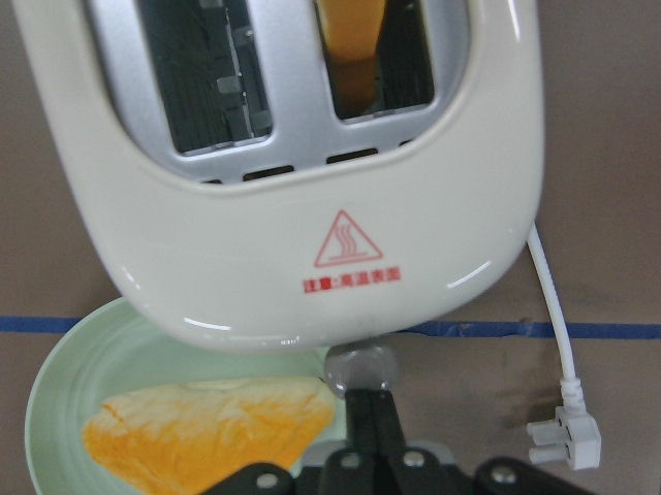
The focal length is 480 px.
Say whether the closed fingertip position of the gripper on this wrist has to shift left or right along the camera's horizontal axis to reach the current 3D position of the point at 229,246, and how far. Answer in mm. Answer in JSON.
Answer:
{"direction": "left", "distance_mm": 38}

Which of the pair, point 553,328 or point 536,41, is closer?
point 536,41

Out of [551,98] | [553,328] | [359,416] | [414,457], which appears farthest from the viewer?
[553,328]

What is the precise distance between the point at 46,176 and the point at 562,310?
0.32m

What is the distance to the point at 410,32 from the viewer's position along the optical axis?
0.415 ft

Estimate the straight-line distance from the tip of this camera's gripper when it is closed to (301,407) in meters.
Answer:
0.12

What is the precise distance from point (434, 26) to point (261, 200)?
6.1 centimetres

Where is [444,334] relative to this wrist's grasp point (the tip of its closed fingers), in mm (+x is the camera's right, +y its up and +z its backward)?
(57, 4, -137)

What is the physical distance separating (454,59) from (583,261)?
217mm

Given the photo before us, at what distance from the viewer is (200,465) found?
0.831ft

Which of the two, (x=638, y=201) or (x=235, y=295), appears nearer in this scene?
(x=235, y=295)

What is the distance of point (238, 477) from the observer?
107mm

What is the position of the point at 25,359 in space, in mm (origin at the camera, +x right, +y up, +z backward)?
(-188, -69, -293)

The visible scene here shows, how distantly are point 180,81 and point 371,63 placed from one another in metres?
0.06

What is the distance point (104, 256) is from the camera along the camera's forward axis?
0.414 feet

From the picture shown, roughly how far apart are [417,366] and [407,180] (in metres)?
0.20

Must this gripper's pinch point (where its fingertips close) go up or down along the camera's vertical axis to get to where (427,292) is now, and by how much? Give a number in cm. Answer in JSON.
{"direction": "up", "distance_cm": 4.6}

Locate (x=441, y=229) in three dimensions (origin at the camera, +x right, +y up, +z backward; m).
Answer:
(0.028, 0.005, -0.124)

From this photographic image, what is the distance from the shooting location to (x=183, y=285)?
0.12 m

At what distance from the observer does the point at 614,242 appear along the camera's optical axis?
289 millimetres

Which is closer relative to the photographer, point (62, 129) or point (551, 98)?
point (62, 129)

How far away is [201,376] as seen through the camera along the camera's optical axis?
29.2 centimetres

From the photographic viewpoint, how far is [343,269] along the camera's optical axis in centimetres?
12.4

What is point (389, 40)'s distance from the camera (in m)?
0.14

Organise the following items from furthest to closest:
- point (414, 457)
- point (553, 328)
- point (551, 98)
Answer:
point (553, 328)
point (551, 98)
point (414, 457)

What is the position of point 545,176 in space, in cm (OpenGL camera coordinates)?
(12.5, 4.2, -28.1)

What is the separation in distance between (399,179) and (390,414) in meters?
0.07
